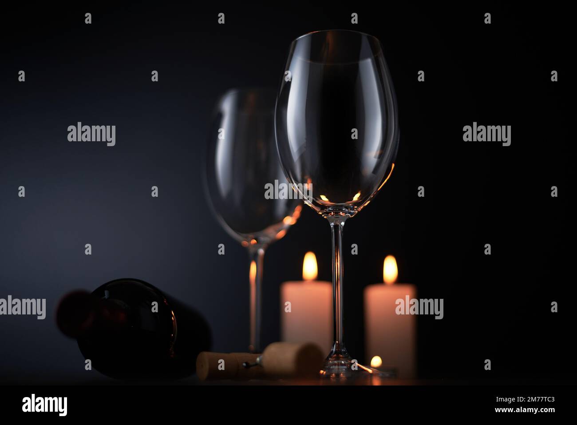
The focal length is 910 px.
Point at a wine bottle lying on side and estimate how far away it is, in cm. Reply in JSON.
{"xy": [134, 331], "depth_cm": 64.8}
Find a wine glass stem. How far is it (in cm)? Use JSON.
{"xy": [337, 284], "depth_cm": 61.9}
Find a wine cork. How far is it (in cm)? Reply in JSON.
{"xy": [227, 366], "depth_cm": 62.7}
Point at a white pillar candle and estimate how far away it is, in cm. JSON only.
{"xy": [390, 324], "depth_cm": 83.3}
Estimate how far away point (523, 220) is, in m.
1.000
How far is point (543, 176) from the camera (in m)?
0.999
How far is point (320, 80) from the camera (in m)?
0.597
